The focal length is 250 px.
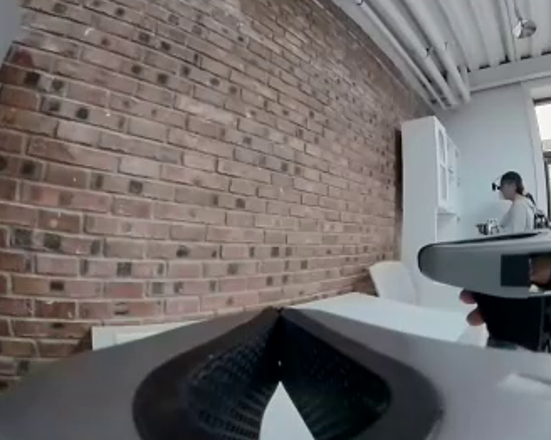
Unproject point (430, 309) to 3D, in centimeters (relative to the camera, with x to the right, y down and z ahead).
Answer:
(73.8, 44.9, 109.2)

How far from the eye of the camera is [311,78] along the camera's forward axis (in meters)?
1.168

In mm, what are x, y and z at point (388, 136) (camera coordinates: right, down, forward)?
(861, -619, 1753)

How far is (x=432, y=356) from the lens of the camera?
6.7 cm

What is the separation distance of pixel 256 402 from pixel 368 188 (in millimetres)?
1577

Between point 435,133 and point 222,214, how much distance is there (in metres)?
1.616

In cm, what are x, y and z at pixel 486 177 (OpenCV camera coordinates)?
(239.0, -42.9, 234.8)

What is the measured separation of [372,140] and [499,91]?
7.752 ft

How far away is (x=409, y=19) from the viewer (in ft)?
4.988

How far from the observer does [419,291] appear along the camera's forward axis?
61.54 inches

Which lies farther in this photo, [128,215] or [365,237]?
[365,237]

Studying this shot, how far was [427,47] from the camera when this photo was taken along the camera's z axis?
173.0 centimetres

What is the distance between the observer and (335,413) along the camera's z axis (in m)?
0.080

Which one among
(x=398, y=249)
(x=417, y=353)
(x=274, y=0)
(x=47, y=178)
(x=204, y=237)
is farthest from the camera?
(x=398, y=249)

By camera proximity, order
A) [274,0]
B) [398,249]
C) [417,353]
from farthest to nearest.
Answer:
[398,249]
[274,0]
[417,353]

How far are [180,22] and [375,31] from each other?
1598mm

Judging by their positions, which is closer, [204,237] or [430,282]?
[204,237]

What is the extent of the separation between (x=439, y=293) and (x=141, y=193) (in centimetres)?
173.3

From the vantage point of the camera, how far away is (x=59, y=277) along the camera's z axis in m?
0.556

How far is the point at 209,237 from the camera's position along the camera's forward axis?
33.17 inches

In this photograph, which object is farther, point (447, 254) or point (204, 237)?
point (204, 237)

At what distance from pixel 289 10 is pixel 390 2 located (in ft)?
2.596

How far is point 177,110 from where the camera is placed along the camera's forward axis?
29.17 inches
